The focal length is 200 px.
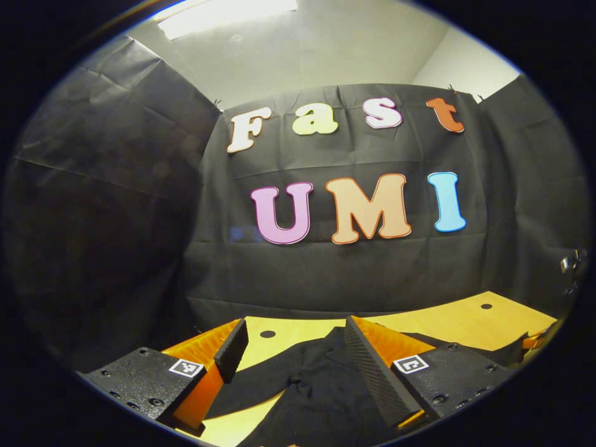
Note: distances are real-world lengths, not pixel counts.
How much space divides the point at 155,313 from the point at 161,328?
0.099m

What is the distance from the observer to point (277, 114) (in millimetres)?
940

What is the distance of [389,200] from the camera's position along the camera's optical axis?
73.3 centimetres

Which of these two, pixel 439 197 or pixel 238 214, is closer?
pixel 439 197

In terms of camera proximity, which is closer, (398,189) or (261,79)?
(398,189)

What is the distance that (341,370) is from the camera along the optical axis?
0.336 m

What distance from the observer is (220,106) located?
1.051 metres

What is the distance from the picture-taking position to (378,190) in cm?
74.6

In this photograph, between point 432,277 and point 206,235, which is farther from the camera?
point 206,235

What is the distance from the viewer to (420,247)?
69.0 cm

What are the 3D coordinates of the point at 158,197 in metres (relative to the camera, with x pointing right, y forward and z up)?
(-0.597, 0.686, 0.128)

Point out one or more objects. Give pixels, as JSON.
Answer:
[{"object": "black garment", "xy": [320, 391]}, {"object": "table", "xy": [456, 316]}]

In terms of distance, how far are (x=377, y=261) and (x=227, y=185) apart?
0.845m

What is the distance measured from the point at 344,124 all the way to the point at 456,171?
0.579 metres

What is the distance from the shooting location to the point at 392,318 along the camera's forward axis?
22.92 inches

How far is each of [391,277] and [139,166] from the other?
3.698 ft

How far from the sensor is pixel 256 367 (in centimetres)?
35.1

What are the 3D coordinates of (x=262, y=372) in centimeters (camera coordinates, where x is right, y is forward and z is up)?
(-8.0, 33.1, -39.7)
